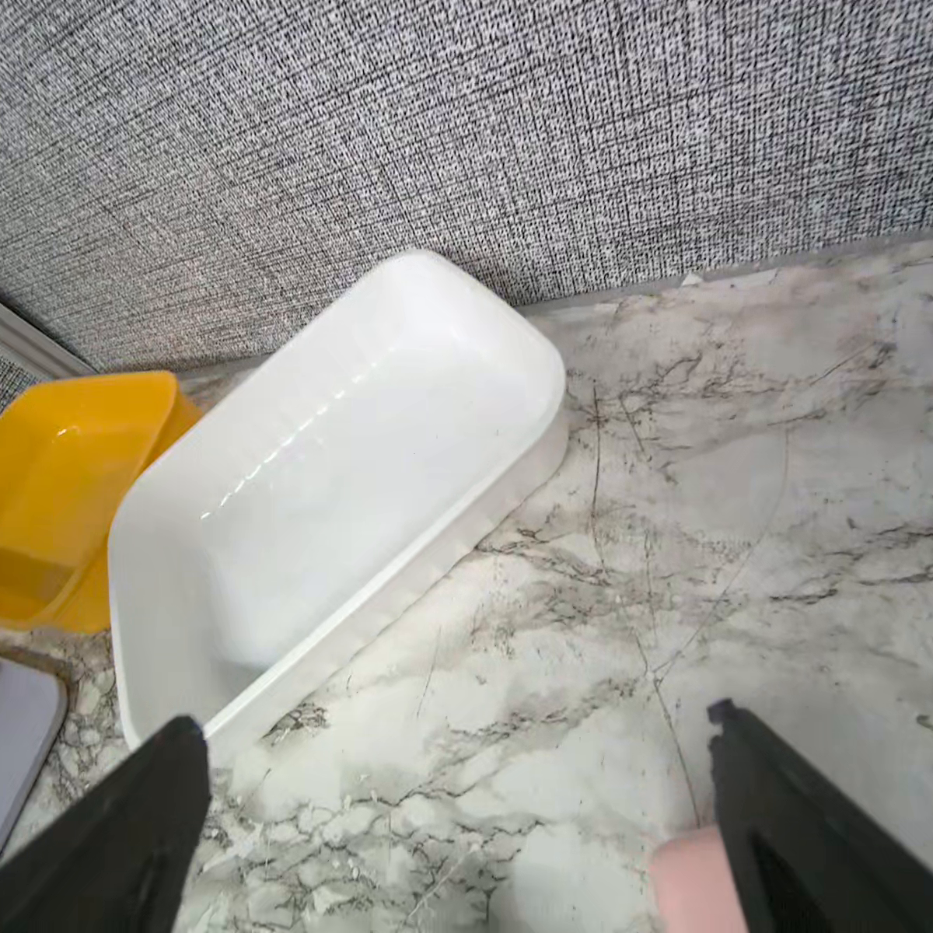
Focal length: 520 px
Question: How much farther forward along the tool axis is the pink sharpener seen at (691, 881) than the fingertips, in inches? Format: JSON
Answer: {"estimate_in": 1.5}

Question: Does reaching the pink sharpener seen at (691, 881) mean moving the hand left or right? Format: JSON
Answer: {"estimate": "right"}

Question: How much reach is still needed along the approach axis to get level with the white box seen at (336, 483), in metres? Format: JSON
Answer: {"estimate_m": 0.340}

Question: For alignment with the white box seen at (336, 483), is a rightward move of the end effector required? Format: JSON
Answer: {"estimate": false}

